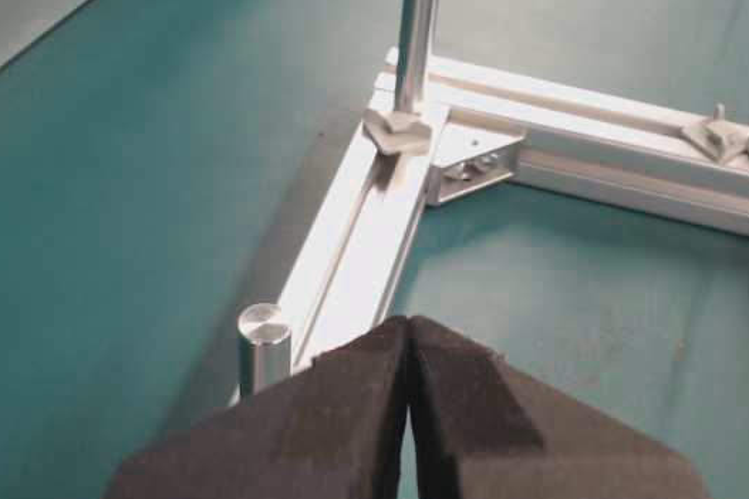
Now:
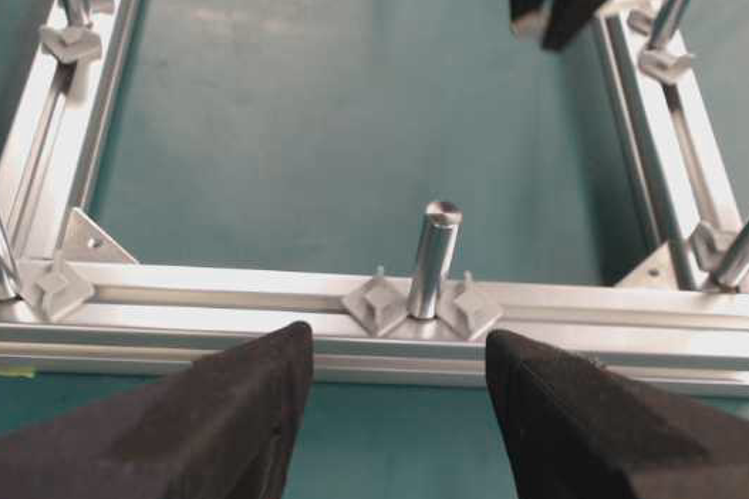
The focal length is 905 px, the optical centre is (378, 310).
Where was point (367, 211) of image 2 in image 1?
out of view
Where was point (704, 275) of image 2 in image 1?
out of view
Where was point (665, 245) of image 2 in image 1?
out of view
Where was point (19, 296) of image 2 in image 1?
out of view
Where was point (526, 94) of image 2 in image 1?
out of view
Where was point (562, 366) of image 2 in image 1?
on the gripper
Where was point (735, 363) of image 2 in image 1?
out of view
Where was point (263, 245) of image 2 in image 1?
out of view
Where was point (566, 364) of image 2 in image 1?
on the gripper
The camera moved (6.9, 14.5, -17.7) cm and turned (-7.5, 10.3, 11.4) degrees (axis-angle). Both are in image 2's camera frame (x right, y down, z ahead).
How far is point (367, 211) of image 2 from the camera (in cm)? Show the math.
Same point in image 1: out of view, so can't triangulate
Estimated depth ~ 40.3 cm
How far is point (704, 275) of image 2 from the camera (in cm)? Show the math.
Same point in image 1: out of view, so can't triangulate
Estimated depth ~ 36.7 cm
